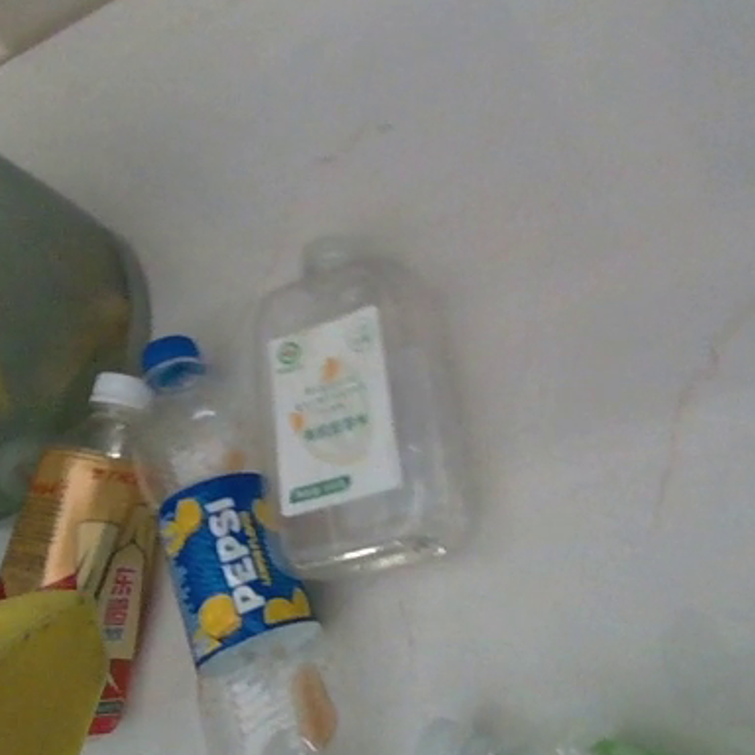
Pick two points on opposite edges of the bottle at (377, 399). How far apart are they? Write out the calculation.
True size ~ 8.7 cm
Endpoints: (264, 418), (449, 387)
Size in the image = sqrt((449 - 264)**2 + (418 - 387)**2) = 188 px
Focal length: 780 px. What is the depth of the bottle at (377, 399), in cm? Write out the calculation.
Distance = focal length * true size / size in the image = 780 * 8.7 / 188 = 36.1 cm
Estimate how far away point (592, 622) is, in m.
0.329
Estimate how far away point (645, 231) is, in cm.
37.3
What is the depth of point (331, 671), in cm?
36.2
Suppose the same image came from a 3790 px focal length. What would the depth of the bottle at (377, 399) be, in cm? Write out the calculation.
Distance = focal length * true size / size in the image = 3790 * 8.7 / 188 = 175.4 cm
